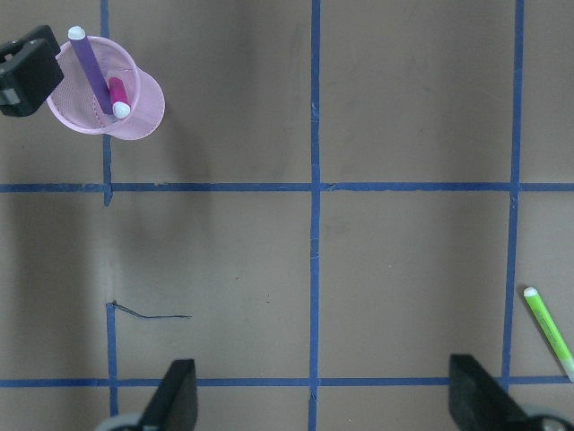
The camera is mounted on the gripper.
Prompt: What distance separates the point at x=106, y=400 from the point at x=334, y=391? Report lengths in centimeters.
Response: I get 28.4 cm.

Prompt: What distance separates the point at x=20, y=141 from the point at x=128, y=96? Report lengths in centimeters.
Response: I get 17.0 cm.

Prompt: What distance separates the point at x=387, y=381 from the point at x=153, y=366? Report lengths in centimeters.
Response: I get 29.0 cm.

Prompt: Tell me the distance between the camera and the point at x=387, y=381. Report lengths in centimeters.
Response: Around 51.8 cm.

